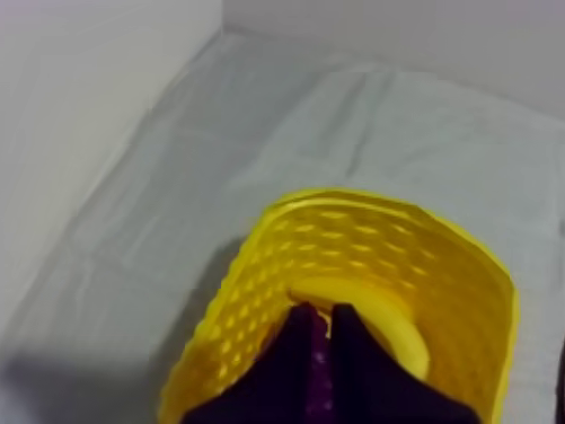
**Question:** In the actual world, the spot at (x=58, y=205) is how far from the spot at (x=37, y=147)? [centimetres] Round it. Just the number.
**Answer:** 8

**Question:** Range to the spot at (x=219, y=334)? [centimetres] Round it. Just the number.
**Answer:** 28

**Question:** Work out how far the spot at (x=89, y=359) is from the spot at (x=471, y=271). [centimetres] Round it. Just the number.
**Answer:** 34

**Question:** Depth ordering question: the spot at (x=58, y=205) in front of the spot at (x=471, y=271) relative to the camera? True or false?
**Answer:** false

